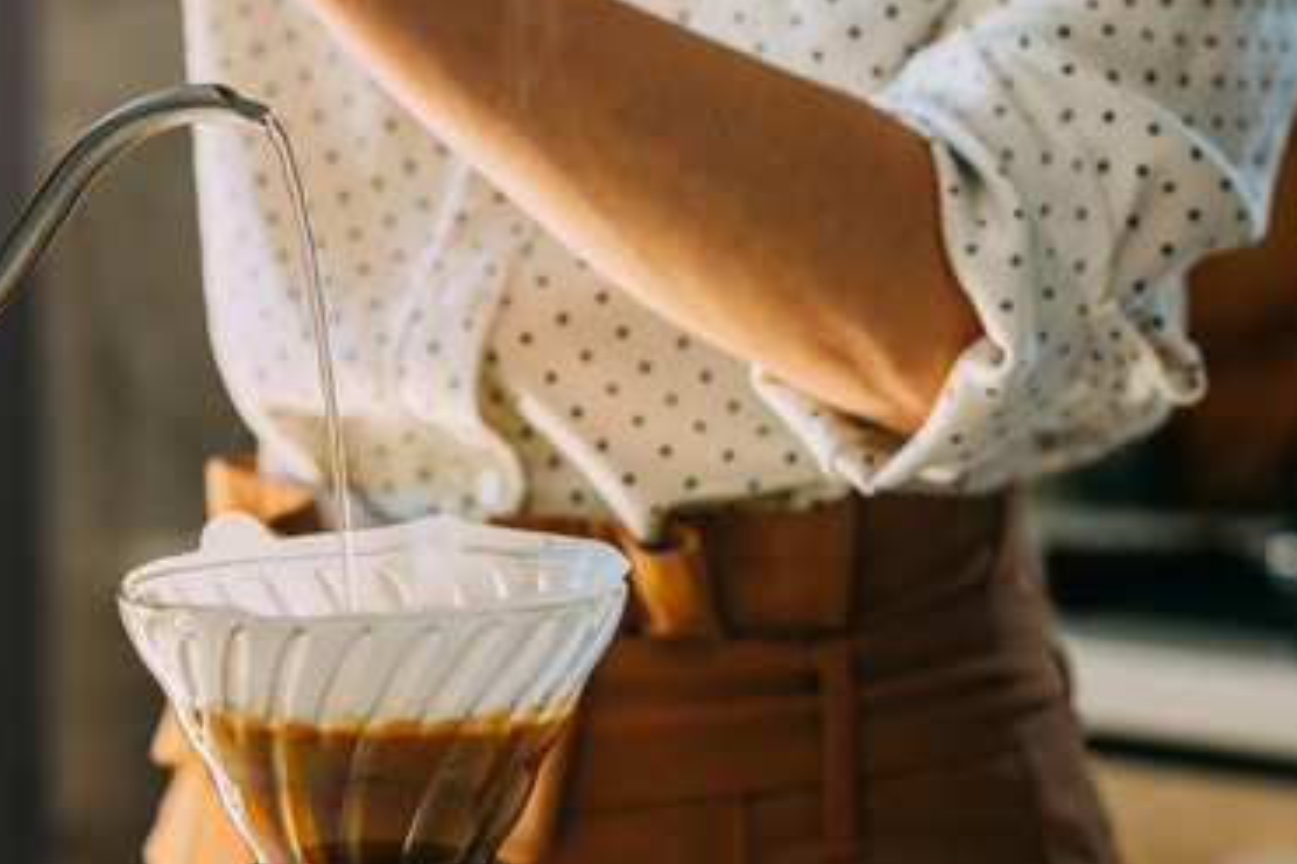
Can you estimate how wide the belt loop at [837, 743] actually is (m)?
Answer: About 0.010 metres across.
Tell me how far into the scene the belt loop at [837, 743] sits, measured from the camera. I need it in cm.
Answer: 109.6 centimetres or so.
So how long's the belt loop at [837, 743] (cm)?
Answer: Probably 6.1 centimetres.
